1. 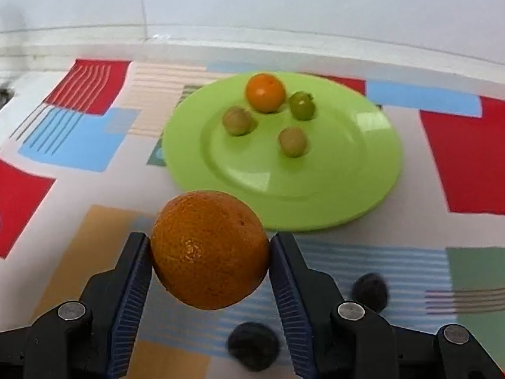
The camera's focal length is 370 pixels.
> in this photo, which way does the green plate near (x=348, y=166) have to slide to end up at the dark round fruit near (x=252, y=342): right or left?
left
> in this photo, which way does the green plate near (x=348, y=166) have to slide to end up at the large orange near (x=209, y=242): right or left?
left
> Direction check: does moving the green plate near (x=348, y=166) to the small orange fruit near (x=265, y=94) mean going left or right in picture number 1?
left
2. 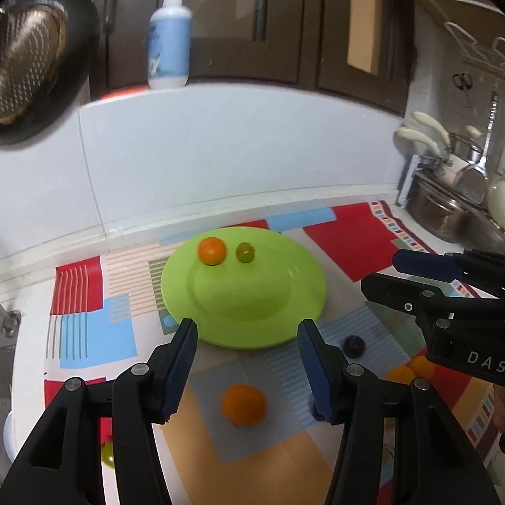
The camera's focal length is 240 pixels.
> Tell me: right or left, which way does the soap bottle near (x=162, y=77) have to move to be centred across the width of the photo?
right
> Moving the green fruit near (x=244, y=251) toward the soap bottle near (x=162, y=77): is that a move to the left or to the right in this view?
left
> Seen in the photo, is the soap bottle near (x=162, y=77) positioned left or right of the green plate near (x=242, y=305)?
left
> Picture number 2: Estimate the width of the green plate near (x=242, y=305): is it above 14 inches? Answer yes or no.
no
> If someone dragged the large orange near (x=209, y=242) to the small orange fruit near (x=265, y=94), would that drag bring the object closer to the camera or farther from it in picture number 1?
farther
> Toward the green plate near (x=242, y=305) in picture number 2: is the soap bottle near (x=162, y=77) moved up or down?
down
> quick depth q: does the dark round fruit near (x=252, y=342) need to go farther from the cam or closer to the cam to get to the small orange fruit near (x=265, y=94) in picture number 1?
farther
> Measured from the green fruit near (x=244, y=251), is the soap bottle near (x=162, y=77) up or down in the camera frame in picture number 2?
up
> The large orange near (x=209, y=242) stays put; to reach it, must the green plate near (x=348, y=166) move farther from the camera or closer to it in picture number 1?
closer
